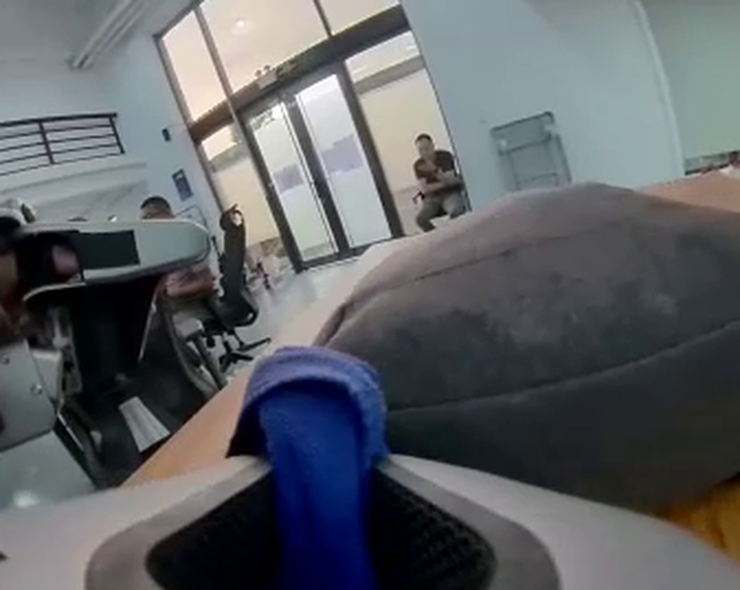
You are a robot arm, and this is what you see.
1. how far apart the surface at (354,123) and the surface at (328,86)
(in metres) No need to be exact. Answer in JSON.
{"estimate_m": 0.62}
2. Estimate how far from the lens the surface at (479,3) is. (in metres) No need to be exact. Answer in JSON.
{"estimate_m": 2.74}
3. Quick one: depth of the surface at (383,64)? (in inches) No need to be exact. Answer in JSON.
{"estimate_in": 140}
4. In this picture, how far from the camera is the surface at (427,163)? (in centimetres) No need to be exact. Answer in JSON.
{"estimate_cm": 334}
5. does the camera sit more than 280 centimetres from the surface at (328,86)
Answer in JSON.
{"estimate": true}
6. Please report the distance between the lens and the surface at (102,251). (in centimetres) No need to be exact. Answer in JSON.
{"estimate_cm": 15}
